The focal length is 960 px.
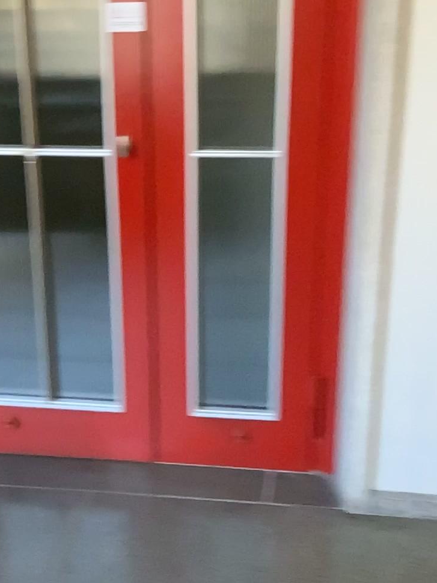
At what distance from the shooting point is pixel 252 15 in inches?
115

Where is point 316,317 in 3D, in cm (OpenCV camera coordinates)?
(31, 8, 308)

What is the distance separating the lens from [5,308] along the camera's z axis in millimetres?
3227

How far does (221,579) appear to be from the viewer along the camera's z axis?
2637 mm

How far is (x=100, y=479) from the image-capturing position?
3182mm

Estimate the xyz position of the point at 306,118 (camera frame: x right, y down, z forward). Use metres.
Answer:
(0.26, -0.51, 2.94)

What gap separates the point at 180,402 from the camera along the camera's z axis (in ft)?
10.8

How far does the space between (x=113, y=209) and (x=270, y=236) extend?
508 mm

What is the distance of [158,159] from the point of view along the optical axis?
9.92 feet

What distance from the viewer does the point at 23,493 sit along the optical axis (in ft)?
10.1

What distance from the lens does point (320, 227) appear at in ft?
9.82

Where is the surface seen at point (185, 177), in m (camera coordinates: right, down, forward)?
(-0.10, -0.35, 3.03)

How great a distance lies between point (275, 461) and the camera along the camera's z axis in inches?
127
